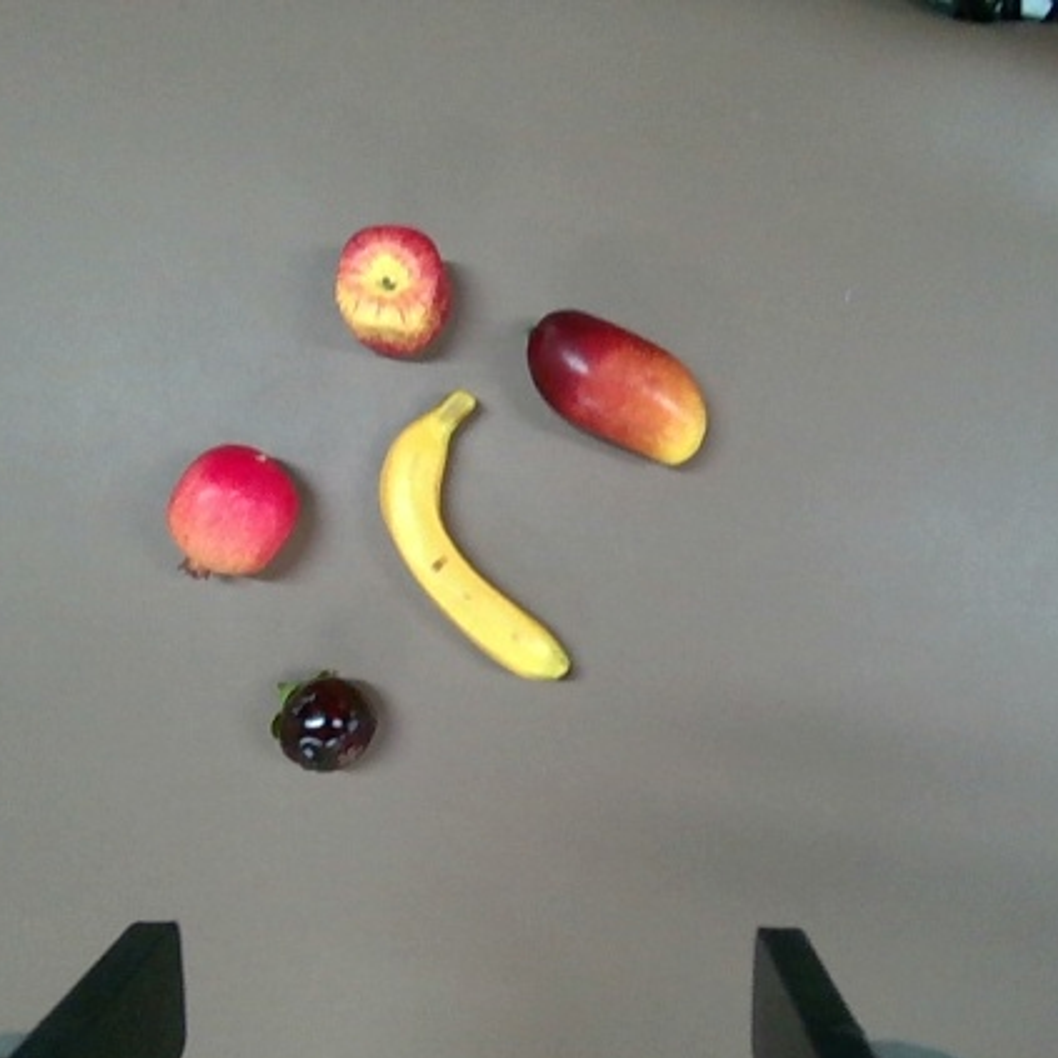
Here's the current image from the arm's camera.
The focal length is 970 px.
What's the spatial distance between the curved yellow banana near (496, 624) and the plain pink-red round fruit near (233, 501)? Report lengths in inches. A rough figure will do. 7in
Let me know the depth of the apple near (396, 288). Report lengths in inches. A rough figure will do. 22in
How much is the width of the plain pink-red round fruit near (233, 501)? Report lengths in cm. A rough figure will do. 8cm
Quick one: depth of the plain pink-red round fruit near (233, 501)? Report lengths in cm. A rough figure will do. 57cm
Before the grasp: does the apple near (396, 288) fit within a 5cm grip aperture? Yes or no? no
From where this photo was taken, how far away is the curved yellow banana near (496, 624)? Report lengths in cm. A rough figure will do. 60cm
